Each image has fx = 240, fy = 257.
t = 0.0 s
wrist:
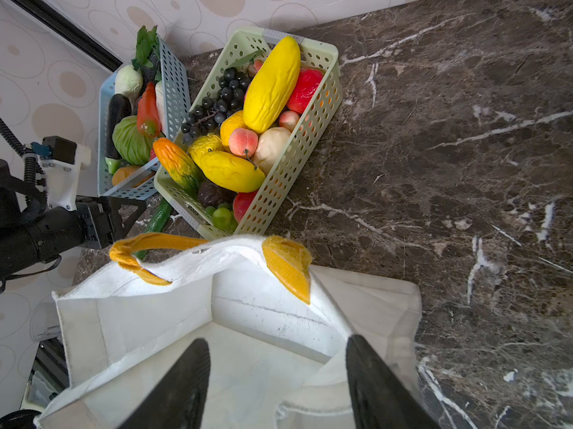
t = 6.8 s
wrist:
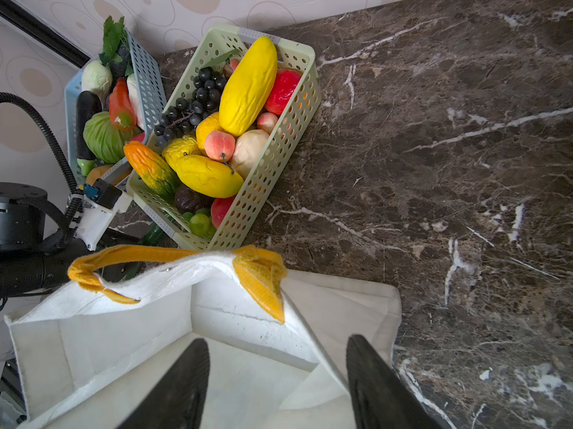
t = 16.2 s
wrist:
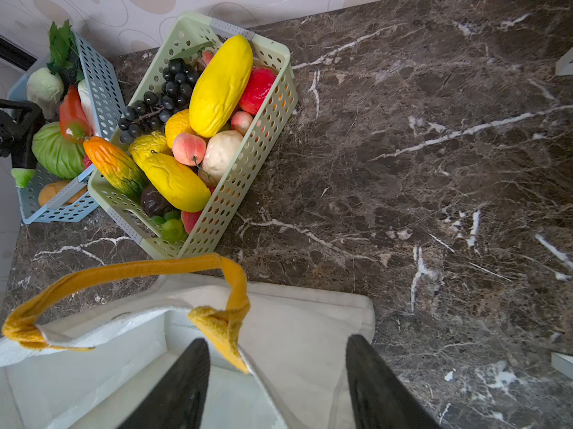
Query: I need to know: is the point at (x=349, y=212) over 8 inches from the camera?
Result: yes
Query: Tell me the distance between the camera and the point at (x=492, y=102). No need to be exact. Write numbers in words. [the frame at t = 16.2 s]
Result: eleven inches
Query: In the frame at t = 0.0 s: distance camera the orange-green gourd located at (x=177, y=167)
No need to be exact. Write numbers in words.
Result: fifteen inches
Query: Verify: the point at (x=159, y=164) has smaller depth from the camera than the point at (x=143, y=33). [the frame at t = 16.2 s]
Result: yes
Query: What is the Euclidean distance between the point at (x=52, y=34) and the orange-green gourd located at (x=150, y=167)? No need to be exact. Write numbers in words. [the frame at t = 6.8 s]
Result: twenty-one inches
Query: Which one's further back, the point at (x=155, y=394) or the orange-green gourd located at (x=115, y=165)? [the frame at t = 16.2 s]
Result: the orange-green gourd located at (x=115, y=165)
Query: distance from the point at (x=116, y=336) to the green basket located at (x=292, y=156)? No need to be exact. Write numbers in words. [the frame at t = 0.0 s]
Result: eleven inches
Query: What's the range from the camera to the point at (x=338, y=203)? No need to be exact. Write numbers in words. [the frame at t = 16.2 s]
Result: thirteen inches
